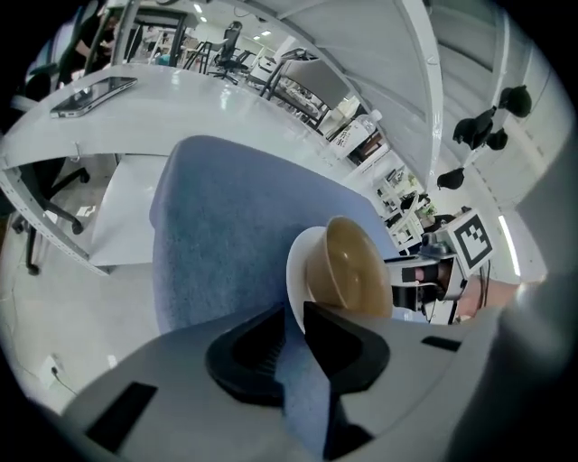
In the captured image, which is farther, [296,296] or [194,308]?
[296,296]

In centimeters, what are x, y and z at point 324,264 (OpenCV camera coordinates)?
(2.9, 2.6, 11.3)

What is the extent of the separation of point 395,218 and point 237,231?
4.811ft

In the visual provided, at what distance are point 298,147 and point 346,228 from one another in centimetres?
29.4

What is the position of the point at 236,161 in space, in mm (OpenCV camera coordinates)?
(-69, -93, 155)

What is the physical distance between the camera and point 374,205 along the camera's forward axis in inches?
27.31

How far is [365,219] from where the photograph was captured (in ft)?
1.158

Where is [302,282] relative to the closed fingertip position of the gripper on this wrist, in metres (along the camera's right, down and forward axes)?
(0.003, -0.007, 0.017)

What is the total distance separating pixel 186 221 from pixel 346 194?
363mm

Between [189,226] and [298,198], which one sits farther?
[298,198]

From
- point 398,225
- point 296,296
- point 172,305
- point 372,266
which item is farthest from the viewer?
point 398,225

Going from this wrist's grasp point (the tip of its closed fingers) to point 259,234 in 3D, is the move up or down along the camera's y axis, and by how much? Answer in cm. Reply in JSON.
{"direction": "up", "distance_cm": 5.4}

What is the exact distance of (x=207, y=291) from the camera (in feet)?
0.260

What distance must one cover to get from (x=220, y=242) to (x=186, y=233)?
0.089 feet

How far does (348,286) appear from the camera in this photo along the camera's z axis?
0.491 feet

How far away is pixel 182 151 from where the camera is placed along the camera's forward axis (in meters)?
0.114

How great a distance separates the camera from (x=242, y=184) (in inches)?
5.67

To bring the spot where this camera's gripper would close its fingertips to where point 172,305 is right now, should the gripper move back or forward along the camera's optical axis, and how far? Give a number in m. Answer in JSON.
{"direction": "back", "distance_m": 0.048}

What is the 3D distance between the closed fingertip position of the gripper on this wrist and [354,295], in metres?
0.079

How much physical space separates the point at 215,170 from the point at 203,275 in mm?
112

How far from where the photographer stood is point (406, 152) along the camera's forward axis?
2.232ft

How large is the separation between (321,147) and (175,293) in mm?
652

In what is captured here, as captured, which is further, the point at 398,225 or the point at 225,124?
the point at 398,225

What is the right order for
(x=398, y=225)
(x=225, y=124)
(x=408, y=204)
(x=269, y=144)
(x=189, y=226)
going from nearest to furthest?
(x=189, y=226) → (x=225, y=124) → (x=269, y=144) → (x=398, y=225) → (x=408, y=204)

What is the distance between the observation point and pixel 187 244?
0.085 metres

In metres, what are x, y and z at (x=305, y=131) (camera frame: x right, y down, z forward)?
(0.067, -0.463, 0.523)

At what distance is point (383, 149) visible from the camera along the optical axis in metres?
1.106
